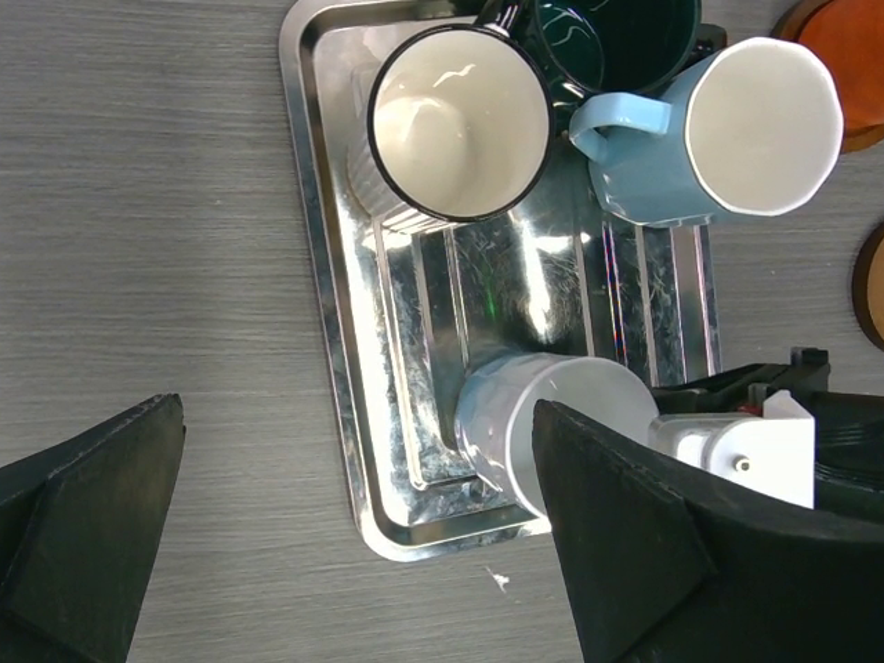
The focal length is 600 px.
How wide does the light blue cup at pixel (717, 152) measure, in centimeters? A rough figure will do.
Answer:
7 centimeters
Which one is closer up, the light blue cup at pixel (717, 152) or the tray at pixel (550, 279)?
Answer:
the light blue cup
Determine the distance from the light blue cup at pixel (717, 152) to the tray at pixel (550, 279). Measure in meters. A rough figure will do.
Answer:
0.12 meters
